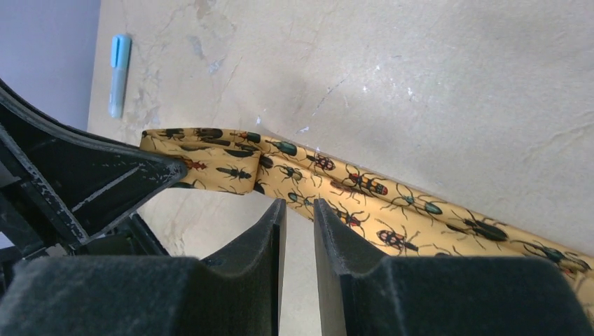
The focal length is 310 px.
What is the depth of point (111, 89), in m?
0.440
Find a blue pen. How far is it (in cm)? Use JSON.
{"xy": [120, 73], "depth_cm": 43.0}
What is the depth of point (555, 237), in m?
0.151
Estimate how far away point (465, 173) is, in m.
0.175
